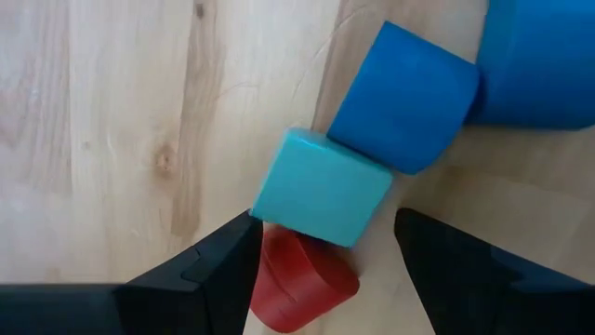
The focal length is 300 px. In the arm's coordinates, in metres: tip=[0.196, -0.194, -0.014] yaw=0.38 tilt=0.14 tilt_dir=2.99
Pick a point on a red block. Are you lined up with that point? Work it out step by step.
Red block: pixel (297, 285)
Going straight down, the gripper lands at: (327, 223)
Gap right in the image ≈ -0.009 m
Gap up in the image ≈ -0.011 m
Image right, in the arm's axes = (cos(yaw), sin(yaw)) = (cos(0.38), sin(0.38)) = (0.929, 0.371)
Image up, in the arm's axes = (-sin(yaw), cos(yaw)) = (-0.371, 0.929)
Move = gap right · image right + gap up · image up = -0.009 · (0.929, 0.371) + (-0.011) · (-0.371, 0.929) = (-0.004, -0.014) m
Goal = tip + move = (0.196, -0.194) + (-0.004, -0.014) = (0.192, -0.208) m
Length of the move = √((-0.004)² + (-0.014)²) = 0.015 m
Lined up (within 0.02 m)? 0.015 < 0.02, so yes
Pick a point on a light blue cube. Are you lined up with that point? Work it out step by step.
Light blue cube: pixel (322, 189)
Going straight down, the gripper lands at: (327, 223)
Gap right in the image ≈ -0.002 m
Gap up in the image ≈ 0.020 m
Image right, in the arm's axes = (cos(yaw), sin(yaw)) = (cos(0.38), sin(0.38)) = (0.929, 0.371)
Image up, in the arm's axes = (-sin(yaw), cos(yaw)) = (-0.371, 0.929)
Move = gap right · image right + gap up · image up = -0.002 · (0.929, 0.371) + 0.020 · (-0.371, 0.929) = (-0.009, 0.018) m
Goal = tip + move = (0.196, -0.194) + (-0.009, 0.018) = (0.187, -0.176) m
Length of the move = √((-0.009)² + 0.018²) = 0.02012 m
Lined up (within 0.02 m)? 0.02012 ≥ 0.02, so no
